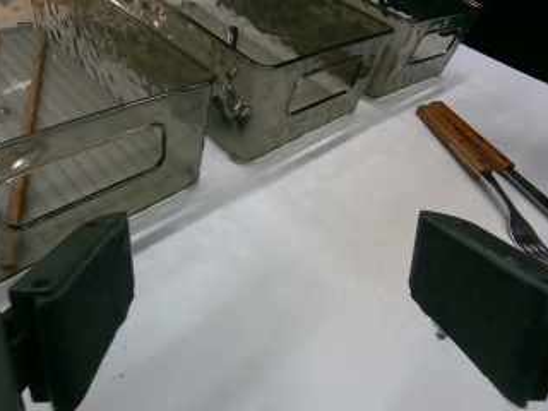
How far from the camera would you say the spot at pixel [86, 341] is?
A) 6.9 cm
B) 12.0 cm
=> A
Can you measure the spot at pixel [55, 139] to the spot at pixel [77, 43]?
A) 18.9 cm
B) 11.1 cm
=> A
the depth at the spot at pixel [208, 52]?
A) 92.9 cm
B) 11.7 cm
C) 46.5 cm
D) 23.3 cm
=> D
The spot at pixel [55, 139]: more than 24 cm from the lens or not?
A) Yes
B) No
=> B
